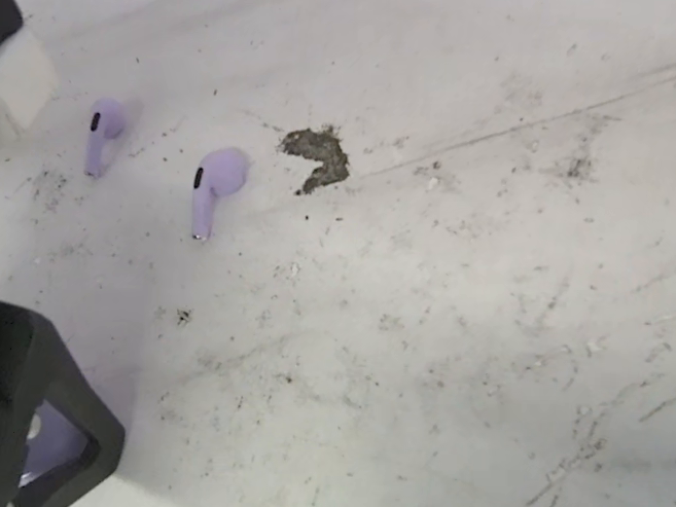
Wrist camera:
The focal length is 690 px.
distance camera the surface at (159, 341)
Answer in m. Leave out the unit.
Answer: 0.239
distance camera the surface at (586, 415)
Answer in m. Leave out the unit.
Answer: 0.191
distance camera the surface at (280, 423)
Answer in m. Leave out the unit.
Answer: 0.213
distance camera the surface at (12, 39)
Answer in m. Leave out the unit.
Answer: 0.180
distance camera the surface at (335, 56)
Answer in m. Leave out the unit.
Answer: 0.277
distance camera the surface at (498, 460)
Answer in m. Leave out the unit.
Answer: 0.191
